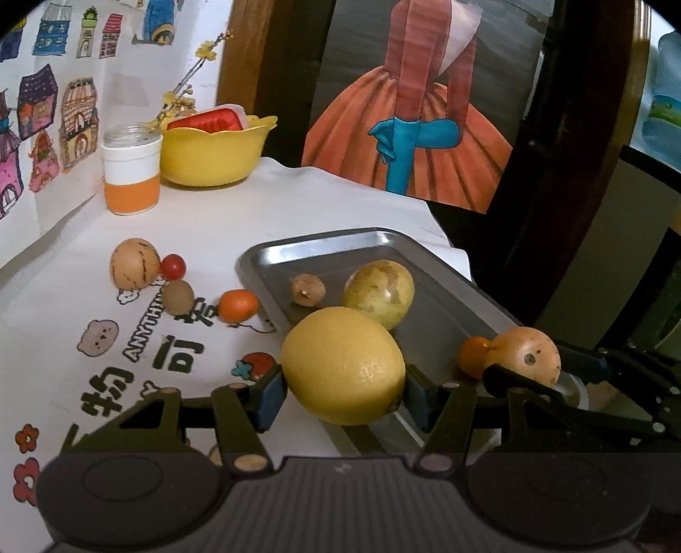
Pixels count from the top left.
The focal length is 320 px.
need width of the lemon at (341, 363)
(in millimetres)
51 millimeters
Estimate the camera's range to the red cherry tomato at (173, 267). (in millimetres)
242 millimeters
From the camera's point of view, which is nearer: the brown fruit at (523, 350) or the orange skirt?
the brown fruit
